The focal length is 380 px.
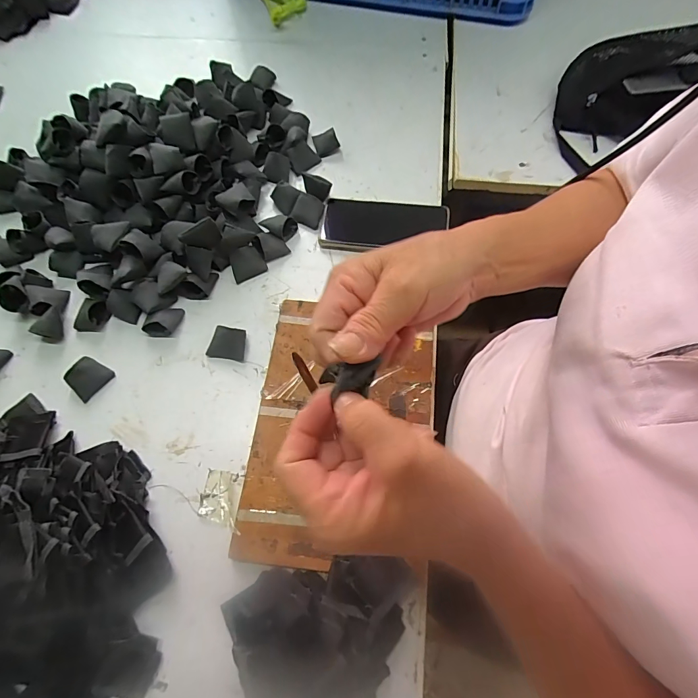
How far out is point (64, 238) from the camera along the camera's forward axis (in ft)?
1.581

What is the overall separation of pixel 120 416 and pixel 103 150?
12.69 inches

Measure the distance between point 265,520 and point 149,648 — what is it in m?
0.137

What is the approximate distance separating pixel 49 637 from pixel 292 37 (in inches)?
34.09

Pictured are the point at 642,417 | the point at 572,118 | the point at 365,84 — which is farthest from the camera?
the point at 365,84

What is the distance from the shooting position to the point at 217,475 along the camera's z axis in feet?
1.285

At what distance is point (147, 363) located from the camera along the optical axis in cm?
44.2

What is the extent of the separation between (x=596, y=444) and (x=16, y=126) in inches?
34.90

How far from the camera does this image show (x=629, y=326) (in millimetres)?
197

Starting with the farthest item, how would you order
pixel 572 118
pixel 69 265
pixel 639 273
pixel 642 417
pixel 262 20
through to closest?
pixel 262 20 → pixel 572 118 → pixel 69 265 → pixel 639 273 → pixel 642 417

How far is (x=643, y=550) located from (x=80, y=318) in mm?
542

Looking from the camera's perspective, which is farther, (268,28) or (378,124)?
(268,28)

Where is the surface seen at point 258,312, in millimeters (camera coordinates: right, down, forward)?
(-110, -44, 465)

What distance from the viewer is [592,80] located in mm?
556

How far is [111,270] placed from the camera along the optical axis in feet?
1.584

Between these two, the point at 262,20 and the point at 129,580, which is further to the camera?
the point at 262,20

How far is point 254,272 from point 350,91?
351 mm

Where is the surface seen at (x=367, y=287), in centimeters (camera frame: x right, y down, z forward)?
(1.0, -3.3, 20.7)

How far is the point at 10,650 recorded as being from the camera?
31.1cm

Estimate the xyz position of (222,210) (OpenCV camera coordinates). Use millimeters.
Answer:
(-159, -174, 482)

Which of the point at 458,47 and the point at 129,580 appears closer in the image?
the point at 129,580

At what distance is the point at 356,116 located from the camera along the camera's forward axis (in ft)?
1.918

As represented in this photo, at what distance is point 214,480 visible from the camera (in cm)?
39.0
